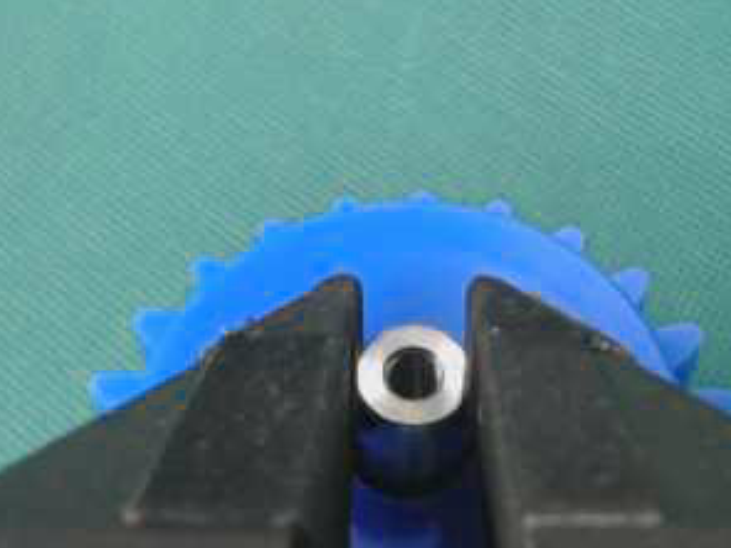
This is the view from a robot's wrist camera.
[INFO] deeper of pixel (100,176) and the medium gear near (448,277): pixel (100,176)
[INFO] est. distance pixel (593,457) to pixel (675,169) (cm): 13.5
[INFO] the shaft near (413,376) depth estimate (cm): 14.4
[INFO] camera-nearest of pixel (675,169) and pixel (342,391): pixel (342,391)
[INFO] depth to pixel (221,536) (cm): 9.5
